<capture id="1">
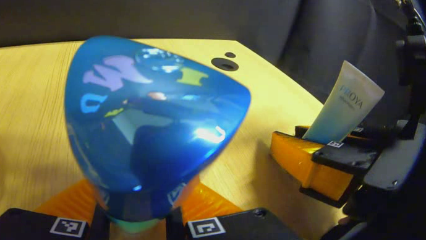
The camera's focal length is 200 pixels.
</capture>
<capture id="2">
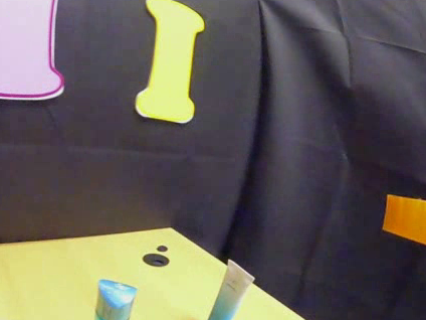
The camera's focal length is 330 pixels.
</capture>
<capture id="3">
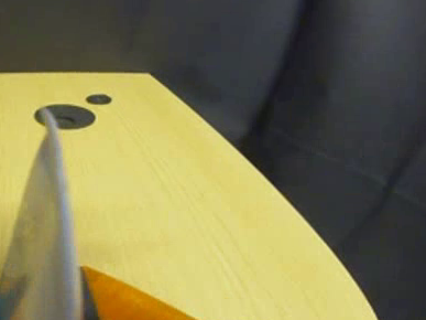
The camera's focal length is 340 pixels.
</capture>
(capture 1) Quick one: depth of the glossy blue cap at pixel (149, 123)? 60 mm.
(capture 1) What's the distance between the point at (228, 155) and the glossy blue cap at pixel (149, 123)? Best guess: 167 mm.
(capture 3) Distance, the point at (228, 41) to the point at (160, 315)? About 517 mm.
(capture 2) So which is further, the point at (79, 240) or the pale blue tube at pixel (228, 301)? The point at (79, 240) is the more distant one.
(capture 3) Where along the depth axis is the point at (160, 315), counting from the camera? The point at (160, 315) sits about 107 mm away.
